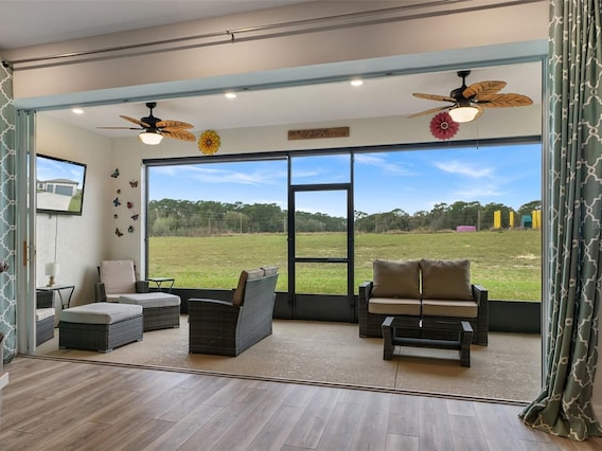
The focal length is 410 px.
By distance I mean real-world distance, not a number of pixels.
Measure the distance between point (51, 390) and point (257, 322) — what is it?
2149 mm

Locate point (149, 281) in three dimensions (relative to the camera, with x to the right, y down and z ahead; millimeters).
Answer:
(-2377, 874, 6439)

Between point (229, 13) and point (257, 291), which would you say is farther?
point (257, 291)

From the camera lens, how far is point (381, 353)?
174 inches

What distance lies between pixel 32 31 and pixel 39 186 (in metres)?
2.52

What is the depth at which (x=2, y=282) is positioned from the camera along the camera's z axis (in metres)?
3.87

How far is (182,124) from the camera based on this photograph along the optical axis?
4.90 m

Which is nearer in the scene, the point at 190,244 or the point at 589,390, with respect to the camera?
the point at 589,390

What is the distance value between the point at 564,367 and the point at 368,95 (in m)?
3.58

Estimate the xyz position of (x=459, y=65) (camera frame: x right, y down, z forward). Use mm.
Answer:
(1216, -1235, 3217)

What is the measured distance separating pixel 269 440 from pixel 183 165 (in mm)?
5449

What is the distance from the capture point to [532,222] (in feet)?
18.9

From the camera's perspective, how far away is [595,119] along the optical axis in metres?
2.61

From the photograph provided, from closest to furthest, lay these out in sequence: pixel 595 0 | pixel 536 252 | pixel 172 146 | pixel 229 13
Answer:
pixel 595 0, pixel 229 13, pixel 536 252, pixel 172 146

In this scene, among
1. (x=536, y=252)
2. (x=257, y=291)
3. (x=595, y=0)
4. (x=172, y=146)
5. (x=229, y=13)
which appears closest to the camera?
(x=595, y=0)

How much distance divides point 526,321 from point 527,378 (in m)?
2.00

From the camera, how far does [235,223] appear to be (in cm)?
695

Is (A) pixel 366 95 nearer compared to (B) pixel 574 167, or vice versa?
(B) pixel 574 167

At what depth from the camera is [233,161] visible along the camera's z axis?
6801 millimetres

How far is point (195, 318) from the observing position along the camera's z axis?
14.4 feet

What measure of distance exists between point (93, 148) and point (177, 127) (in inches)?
98.0

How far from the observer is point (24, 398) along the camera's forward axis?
9.84 feet

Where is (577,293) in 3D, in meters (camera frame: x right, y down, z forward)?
(1.73, 0.43, 2.64)
